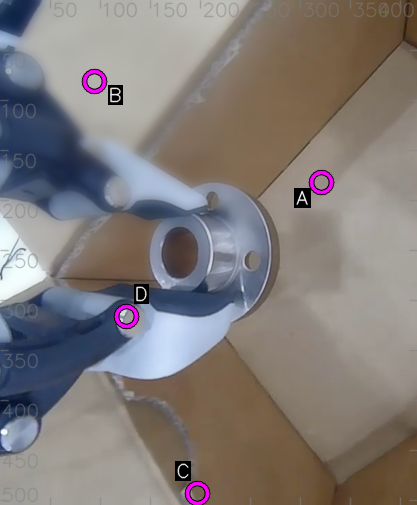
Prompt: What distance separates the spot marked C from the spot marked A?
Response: ~24.4 centimeters

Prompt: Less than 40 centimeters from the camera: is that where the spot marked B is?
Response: yes

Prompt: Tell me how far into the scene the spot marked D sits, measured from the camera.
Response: ~8.6 centimeters

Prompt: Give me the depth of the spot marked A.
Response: ~28.2 centimeters

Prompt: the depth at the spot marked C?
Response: ~15.2 centimeters

